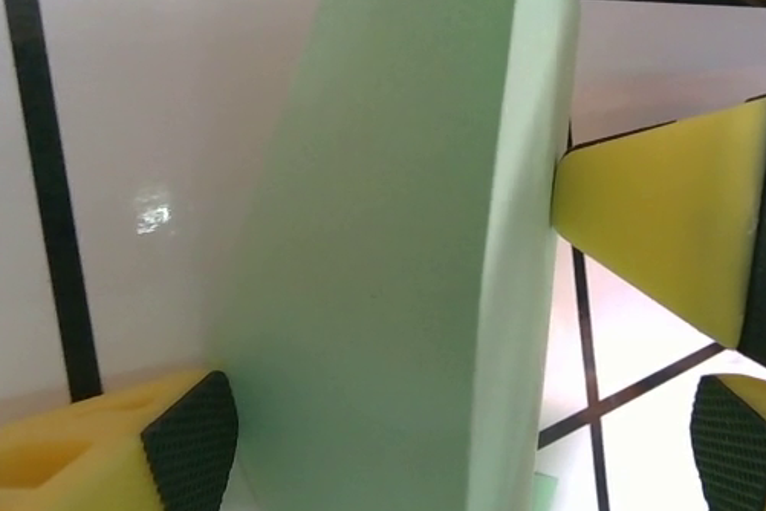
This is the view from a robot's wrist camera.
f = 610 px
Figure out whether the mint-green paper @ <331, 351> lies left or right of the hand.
Going by the photo, left.
